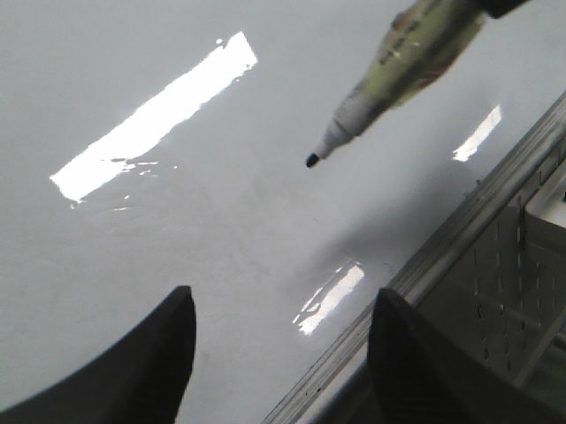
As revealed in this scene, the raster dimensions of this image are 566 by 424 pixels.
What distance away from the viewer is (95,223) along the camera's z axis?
226 millimetres

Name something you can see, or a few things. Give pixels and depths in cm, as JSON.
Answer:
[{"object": "marker", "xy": [416, 53], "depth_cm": 15.3}, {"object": "board", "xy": [133, 247], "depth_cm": 22.6}]

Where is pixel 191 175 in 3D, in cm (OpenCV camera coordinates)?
(-5.1, -1.1, 24.4)

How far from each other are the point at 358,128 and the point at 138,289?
0.447 ft

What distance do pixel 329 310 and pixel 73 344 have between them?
0.128m

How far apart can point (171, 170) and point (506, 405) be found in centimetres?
20.5

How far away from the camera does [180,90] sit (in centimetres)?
25.6

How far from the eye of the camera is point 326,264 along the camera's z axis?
0.246 meters

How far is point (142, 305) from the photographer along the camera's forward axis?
22.0cm

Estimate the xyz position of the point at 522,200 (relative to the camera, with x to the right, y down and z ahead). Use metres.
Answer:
(0.236, 0.006, 0.436)

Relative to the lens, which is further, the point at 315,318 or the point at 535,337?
the point at 535,337

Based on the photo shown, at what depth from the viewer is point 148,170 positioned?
0.785 feet

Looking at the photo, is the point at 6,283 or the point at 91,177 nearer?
the point at 6,283

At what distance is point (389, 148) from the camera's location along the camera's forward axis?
0.275 metres

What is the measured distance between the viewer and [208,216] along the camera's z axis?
23.9 cm

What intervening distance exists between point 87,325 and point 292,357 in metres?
0.103

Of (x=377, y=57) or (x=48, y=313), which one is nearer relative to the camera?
(x=377, y=57)

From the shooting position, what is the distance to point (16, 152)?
0.743 feet
